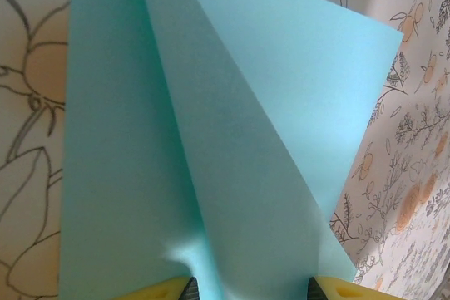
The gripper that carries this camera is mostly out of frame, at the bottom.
Right now, the light-blue paper located at (224,89) is 0.057 m from the gripper tips.
